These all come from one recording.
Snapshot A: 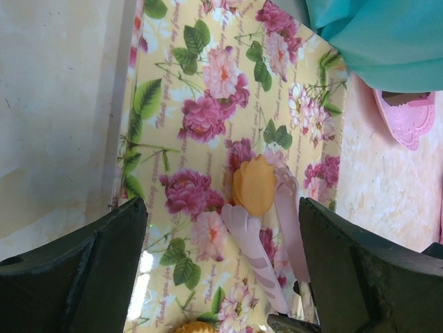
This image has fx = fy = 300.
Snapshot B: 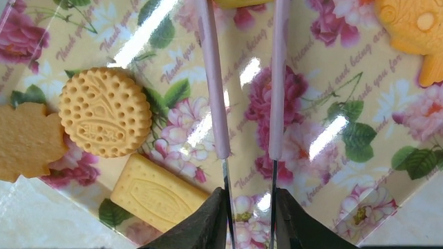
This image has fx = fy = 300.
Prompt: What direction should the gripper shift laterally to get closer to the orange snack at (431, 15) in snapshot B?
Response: right

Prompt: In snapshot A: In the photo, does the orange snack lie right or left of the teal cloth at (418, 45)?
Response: left

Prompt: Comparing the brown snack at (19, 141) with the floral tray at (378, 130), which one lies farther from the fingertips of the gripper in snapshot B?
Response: brown snack

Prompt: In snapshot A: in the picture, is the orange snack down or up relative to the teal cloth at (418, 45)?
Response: down

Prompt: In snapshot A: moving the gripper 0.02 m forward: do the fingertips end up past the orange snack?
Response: no

